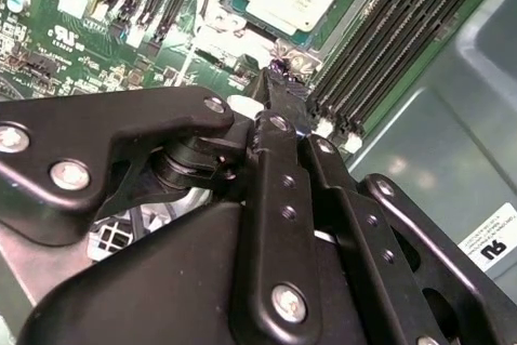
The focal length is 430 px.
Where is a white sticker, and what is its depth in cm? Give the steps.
Pixel: (506, 229)
Edge pixels: (482, 223), (509, 253)
Size in the image = √((509 − 482)² + (253 − 223)²) = 40 px
Real size ≈ 1.5 cm
Distance from the camera = focal length × real size / size in the image = 430 × 1.5 / 40 = 16.1 cm
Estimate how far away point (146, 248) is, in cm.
6.9
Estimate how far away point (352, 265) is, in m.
0.09
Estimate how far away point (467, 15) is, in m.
0.22
